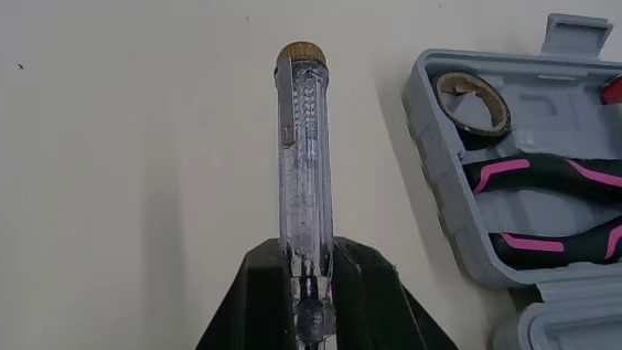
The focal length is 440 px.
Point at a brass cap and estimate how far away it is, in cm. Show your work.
Pixel: (299, 50)
Endpoints: (280, 52), (323, 53)
Apparent span = sqrt((323 - 280)^2 + (53 - 52)^2) = 43 px
Real span: about 1.1 cm
Depth = focal length * real span / apparent span = 440 * 1.1 / 43 = 11.3 cm
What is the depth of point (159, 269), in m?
0.160
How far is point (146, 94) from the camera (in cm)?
19.6
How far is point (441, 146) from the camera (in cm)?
18.5
